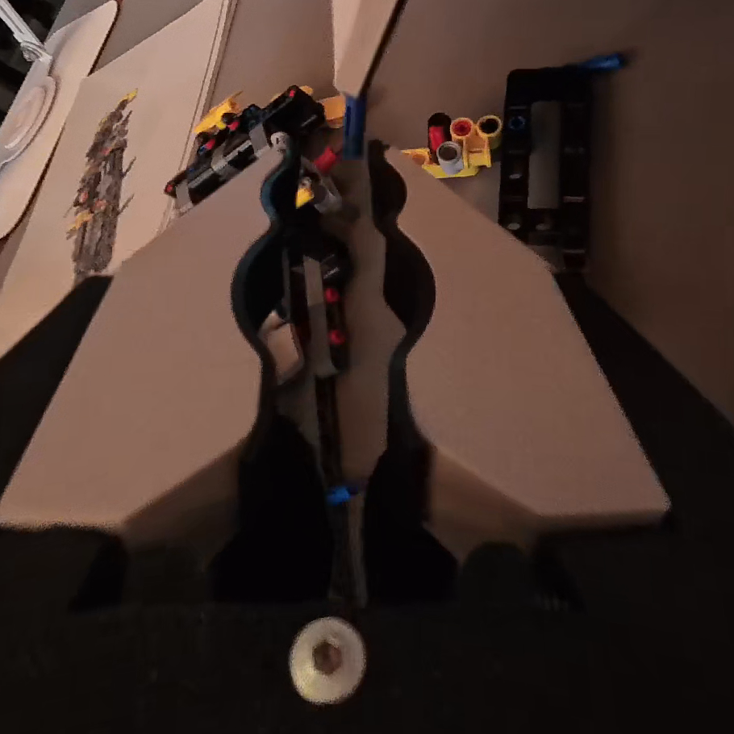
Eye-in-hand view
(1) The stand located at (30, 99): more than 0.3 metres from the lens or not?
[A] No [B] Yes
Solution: [B]
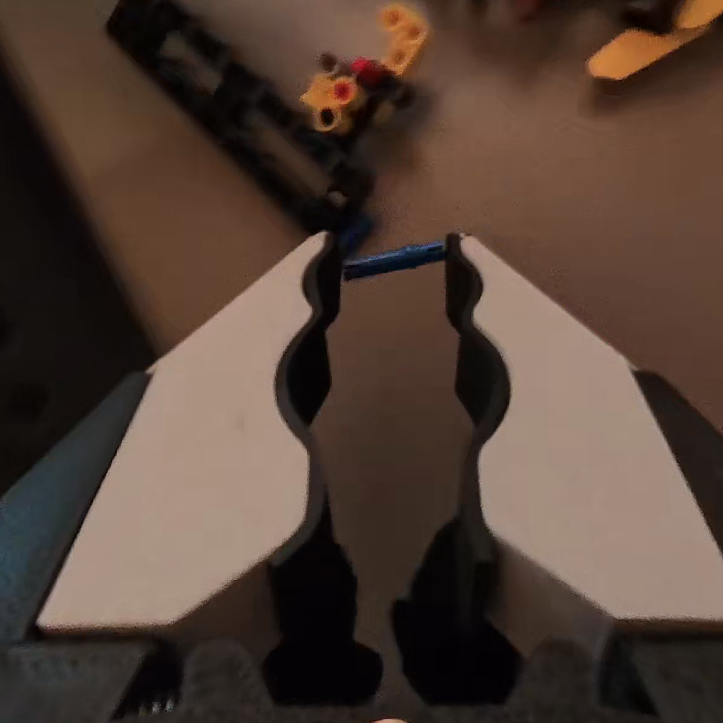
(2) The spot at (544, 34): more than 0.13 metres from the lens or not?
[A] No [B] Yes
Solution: [B]
